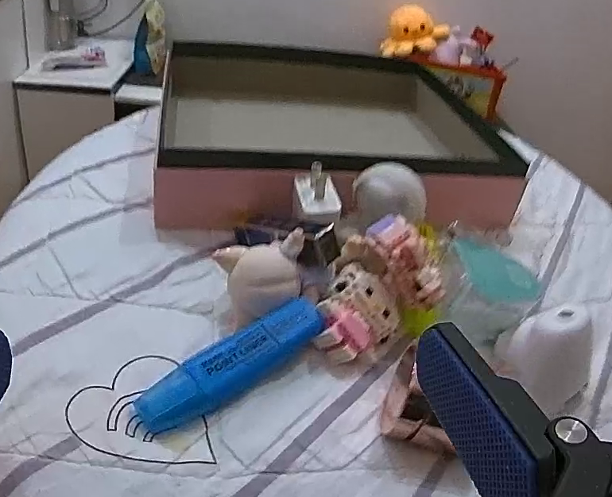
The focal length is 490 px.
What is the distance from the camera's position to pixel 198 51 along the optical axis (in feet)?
1.508

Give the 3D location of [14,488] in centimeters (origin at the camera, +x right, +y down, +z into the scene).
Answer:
(-11.5, 10.7, 16.3)

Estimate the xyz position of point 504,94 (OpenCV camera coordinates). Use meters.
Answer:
(0.722, -0.513, 1.578)

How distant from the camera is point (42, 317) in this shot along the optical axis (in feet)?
0.758

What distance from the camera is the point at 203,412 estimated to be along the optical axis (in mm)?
208

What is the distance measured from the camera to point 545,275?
0.339 metres

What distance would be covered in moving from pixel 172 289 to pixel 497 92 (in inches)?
53.38

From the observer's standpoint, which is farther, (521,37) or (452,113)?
(521,37)

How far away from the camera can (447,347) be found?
10.8 cm

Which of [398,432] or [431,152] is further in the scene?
[431,152]

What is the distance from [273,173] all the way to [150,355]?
0.449ft

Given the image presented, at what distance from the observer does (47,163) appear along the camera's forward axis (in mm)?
1268

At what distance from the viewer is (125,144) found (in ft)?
1.270

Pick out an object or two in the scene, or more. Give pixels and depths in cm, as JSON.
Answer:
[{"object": "white charger plug", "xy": [321, 200], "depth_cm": 29.1}, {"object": "big blue marker", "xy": [230, 367], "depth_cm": 21.8}]

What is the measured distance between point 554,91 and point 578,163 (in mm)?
347

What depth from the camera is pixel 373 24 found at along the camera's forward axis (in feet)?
4.662

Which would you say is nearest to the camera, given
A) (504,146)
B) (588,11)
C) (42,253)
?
(42,253)

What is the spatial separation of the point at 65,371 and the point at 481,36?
1574mm
